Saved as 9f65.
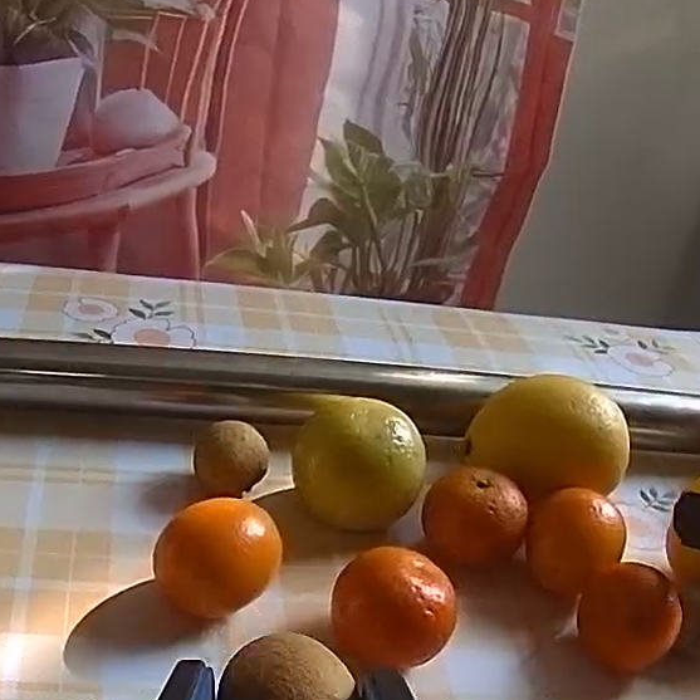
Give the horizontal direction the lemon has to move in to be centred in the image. Left
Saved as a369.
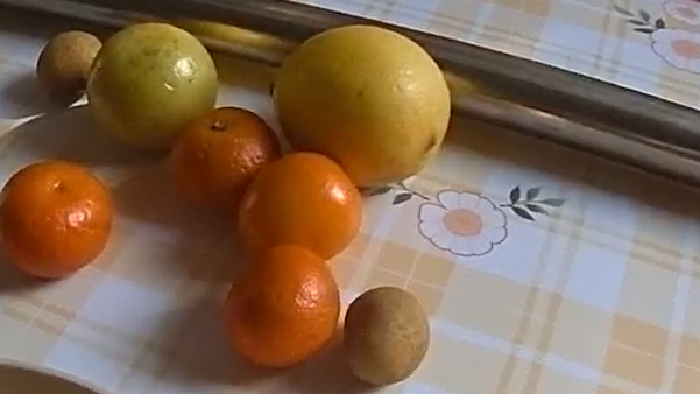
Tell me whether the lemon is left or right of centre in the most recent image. Left
